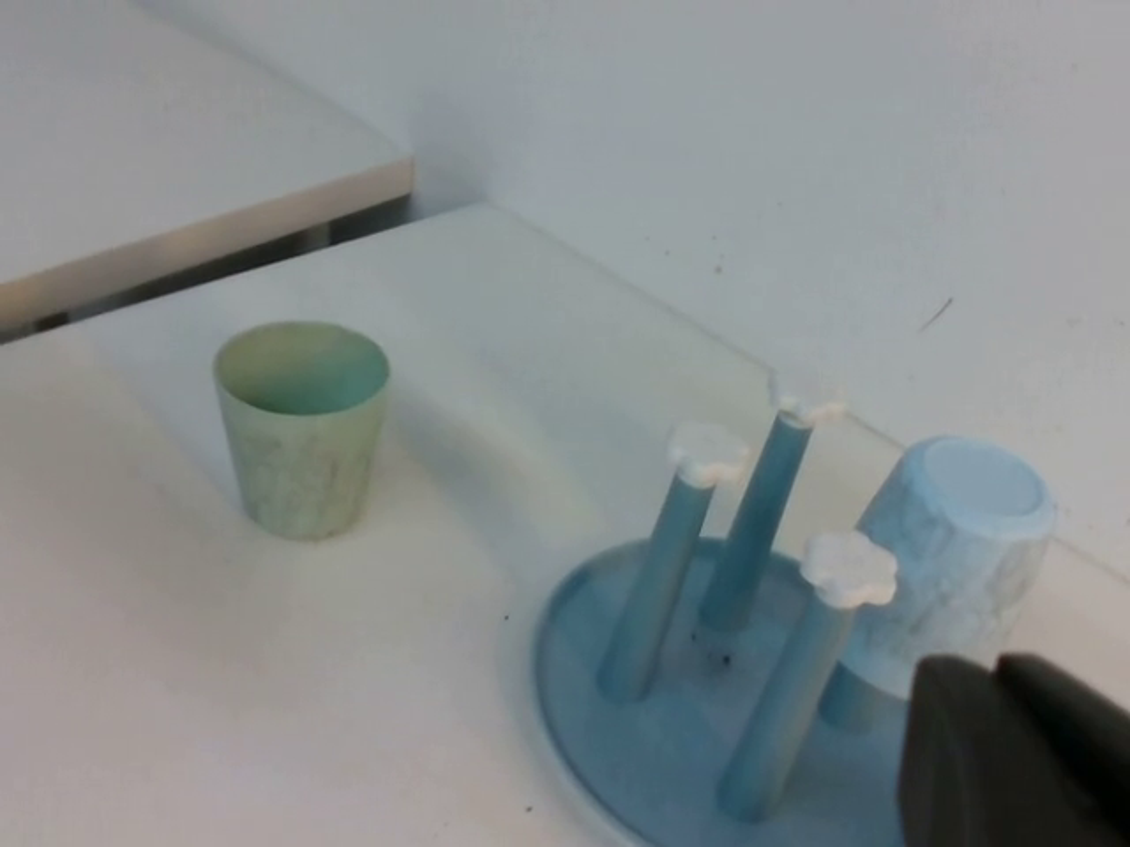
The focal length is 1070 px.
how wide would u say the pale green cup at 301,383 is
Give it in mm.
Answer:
Approx. 67 mm.
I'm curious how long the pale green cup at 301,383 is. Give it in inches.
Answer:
Approx. 4.1 in.
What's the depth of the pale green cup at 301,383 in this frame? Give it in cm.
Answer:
Approx. 52.2 cm.
